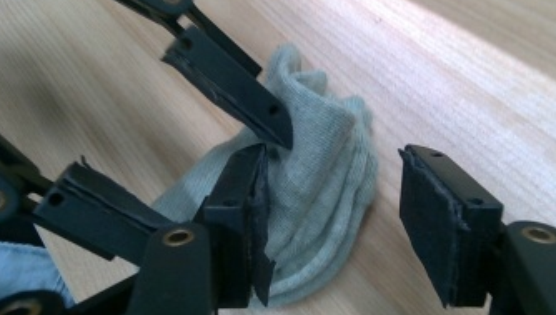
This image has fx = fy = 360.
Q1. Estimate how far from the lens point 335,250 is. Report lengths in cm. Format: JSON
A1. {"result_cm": 11.2}

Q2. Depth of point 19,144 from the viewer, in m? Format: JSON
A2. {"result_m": 0.175}

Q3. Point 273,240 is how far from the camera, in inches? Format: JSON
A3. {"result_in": 3.6}

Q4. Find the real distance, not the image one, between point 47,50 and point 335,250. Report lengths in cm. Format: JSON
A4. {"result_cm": 18.1}

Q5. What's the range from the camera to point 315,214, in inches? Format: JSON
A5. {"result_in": 3.6}

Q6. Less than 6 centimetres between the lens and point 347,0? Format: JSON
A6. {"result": false}

